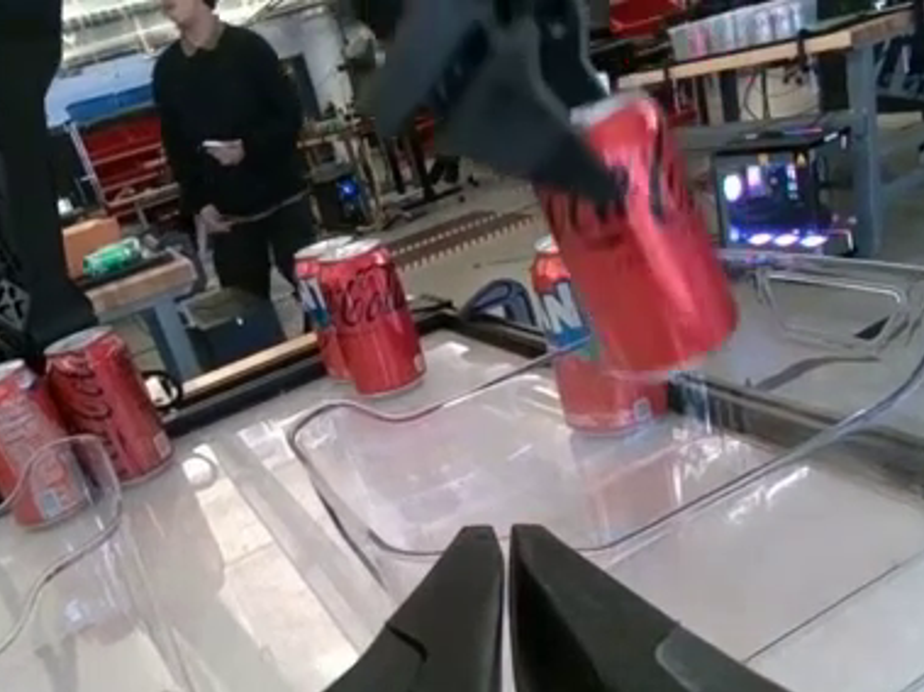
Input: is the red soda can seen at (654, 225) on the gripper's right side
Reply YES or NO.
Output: YES
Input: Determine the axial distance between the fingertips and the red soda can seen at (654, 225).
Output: 26.0 cm
